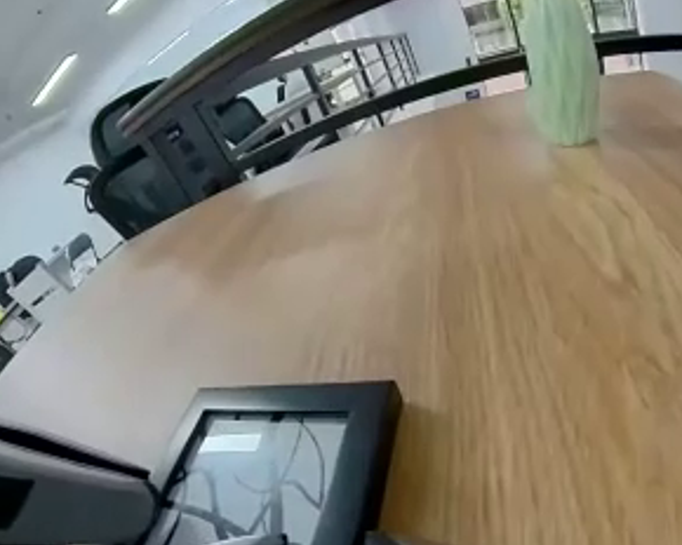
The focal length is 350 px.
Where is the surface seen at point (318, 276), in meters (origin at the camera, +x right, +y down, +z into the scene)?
(-0.015, 0.002, 0.247)

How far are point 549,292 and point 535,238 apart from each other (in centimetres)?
4.7

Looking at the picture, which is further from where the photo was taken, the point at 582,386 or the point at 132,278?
the point at 132,278

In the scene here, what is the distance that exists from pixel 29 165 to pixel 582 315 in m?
6.709

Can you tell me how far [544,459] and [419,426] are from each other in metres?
0.046

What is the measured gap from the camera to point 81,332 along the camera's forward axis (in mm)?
417

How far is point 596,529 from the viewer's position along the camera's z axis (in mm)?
68

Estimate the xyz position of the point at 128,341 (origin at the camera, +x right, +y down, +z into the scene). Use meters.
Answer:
(-0.205, 0.058, 0.308)

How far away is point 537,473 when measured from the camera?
90 mm

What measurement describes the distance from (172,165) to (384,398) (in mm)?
827

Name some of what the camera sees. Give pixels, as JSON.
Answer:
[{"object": "pale green vase", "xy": [560, 64]}]

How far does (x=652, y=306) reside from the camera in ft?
0.394

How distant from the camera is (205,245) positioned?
43.7 centimetres

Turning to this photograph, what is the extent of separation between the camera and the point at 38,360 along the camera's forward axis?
43.3cm

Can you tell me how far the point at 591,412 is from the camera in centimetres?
9.8

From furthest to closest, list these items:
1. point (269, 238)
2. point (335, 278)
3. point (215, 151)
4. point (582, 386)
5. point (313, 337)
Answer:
point (215, 151)
point (269, 238)
point (335, 278)
point (313, 337)
point (582, 386)

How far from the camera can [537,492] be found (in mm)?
85

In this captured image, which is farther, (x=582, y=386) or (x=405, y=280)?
(x=405, y=280)
